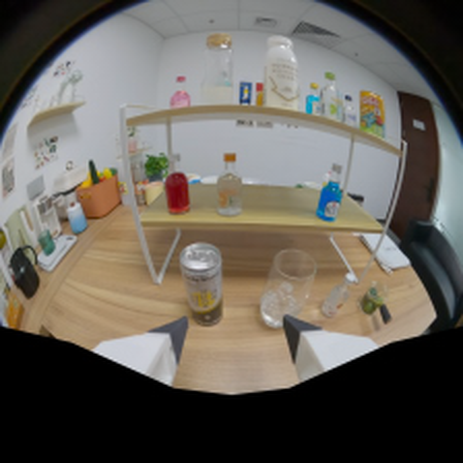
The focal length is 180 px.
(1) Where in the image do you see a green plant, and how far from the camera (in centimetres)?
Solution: (156, 166), 129 centimeters
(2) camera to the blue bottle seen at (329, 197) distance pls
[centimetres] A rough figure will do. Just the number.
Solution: 26
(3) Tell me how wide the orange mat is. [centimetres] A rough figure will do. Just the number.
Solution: Not found
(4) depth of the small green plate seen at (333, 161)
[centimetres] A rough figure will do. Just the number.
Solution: Not in this picture
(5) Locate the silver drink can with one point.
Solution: (203, 284)
